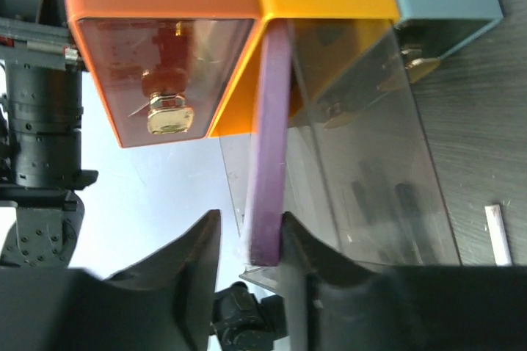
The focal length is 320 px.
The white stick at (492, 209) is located 15.8 cm from the end effector's fingertips.
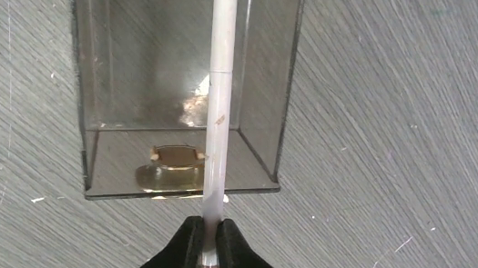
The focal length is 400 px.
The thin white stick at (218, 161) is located 3.5 cm from the end effector's fingertips.
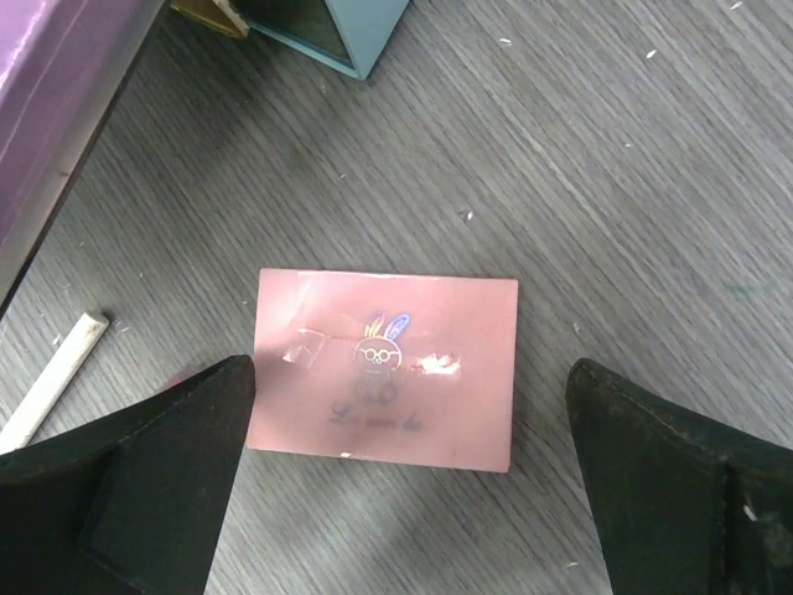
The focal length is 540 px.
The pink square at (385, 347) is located 0.8 cm from the end effector's fingertips.
